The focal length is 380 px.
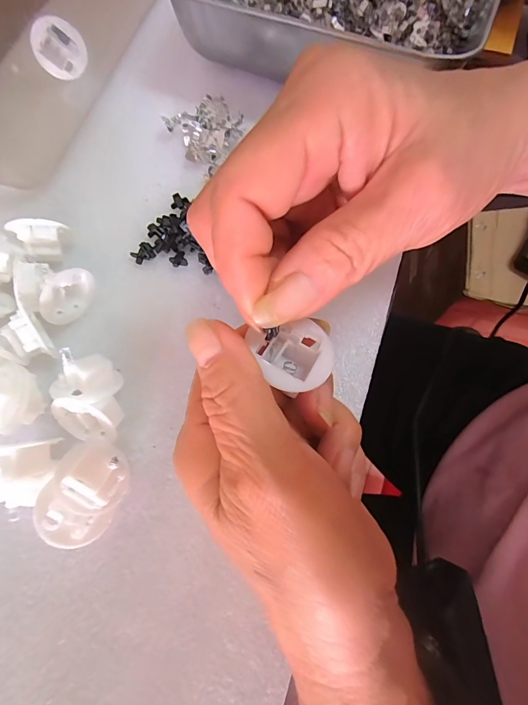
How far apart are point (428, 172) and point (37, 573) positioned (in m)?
0.23

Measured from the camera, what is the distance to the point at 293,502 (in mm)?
104

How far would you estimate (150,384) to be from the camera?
20.2 centimetres

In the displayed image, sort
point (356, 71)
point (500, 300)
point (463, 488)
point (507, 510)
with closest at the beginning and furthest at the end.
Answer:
point (356, 71), point (507, 510), point (463, 488), point (500, 300)

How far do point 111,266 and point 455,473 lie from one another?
292 mm

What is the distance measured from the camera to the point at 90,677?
0.16 meters

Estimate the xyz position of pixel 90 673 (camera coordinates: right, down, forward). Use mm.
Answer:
(-76, 140, 163)

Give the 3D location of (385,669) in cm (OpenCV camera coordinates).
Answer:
(3.6, 9.3, 10.9)

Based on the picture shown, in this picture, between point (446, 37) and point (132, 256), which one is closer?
point (132, 256)

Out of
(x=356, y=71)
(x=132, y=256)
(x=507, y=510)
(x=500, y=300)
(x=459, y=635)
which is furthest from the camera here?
(x=500, y=300)

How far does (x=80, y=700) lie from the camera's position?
16.0cm

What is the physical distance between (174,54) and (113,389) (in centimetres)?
23.5

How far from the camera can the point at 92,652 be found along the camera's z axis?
16.5cm

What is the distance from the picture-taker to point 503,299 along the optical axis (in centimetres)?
50.9

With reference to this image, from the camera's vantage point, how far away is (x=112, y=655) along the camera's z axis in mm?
165

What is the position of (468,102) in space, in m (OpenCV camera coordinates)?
(0.059, -0.072, 0.109)

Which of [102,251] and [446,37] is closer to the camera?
[102,251]

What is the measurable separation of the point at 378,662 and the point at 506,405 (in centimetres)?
27.4

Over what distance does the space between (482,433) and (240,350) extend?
0.878ft

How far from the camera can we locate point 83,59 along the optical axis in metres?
0.26

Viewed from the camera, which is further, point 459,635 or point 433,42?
point 433,42

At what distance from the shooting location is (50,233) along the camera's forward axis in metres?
0.21

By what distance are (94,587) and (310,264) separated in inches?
6.82
